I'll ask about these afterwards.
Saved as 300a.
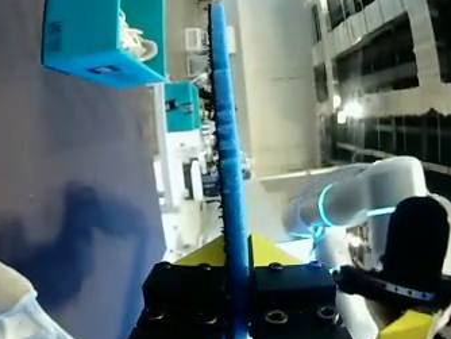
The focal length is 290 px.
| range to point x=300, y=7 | 7.5 metres |
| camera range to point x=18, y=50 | 0.3 metres |
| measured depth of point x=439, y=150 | 4.8 metres |
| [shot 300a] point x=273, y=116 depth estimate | 7.9 metres |
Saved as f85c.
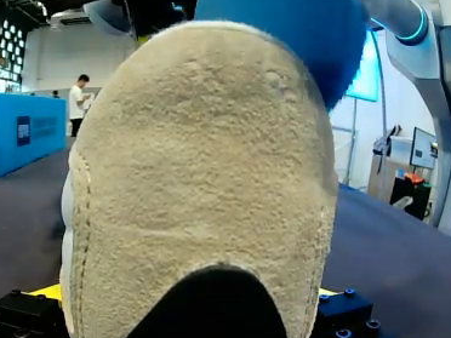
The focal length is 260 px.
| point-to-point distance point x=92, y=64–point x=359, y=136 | 5.5 metres |
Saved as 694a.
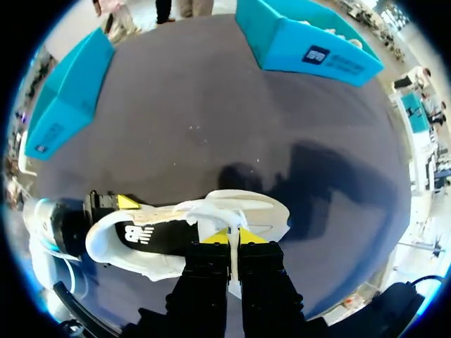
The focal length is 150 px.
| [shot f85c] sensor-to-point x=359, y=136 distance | 3.1 metres |
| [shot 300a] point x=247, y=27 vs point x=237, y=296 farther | point x=247, y=27 |
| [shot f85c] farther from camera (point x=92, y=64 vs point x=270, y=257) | point x=92, y=64 |
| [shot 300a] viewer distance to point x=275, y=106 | 7.9 metres |
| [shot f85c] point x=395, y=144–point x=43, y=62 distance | 7.0 metres |
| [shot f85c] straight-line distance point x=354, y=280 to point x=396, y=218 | 0.2 metres |
